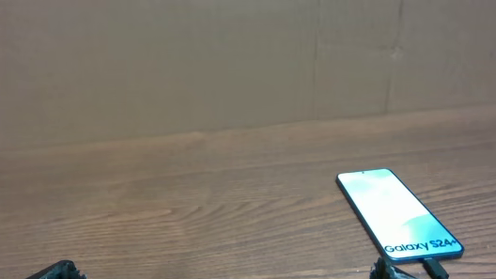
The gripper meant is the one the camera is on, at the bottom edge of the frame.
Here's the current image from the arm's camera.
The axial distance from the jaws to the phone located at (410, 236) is 18.1 cm.
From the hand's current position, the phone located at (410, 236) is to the right.
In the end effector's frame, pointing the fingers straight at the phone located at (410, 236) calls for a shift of 18.8 cm to the right and 12.7 cm down.
